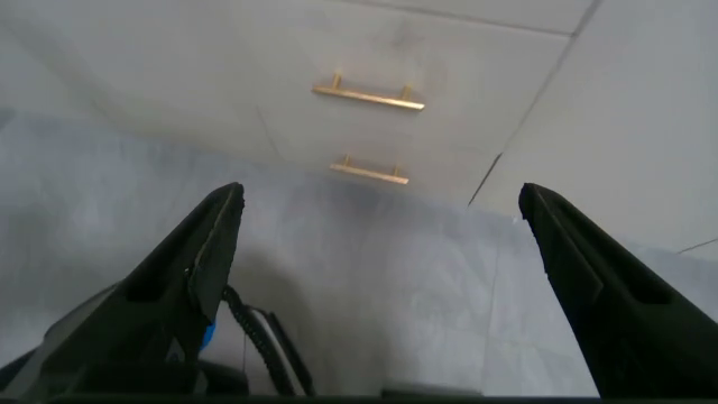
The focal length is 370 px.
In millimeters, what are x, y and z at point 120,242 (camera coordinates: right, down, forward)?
(-554, 100, 856)

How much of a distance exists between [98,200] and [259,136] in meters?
0.499

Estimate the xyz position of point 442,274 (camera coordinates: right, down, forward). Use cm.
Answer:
(18.2, 15.8, 78.6)

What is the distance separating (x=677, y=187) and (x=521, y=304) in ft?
1.132

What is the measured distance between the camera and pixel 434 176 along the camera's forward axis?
27.47 inches

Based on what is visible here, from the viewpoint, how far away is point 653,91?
393mm

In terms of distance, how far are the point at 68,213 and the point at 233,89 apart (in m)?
0.630

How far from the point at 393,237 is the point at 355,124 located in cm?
31.6

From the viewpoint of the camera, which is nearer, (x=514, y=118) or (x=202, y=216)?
(x=202, y=216)

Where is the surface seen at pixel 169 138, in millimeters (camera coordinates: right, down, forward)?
(-437, -144, 854)

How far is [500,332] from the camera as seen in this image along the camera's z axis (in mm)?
740

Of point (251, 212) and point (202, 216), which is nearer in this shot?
point (202, 216)

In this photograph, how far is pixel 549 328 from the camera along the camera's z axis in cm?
73.7

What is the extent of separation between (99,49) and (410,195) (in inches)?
24.99

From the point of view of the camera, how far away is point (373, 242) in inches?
32.21

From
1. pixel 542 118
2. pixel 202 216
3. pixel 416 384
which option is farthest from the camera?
pixel 416 384

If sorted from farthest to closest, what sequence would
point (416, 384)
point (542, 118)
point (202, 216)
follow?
point (416, 384)
point (542, 118)
point (202, 216)

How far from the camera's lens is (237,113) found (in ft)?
2.163

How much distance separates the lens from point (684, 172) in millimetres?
509

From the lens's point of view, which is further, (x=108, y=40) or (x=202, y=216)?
(x=108, y=40)

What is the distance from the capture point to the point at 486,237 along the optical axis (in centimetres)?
80.6

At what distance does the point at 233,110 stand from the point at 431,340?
0.585 m

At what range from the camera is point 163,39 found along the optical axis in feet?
1.675
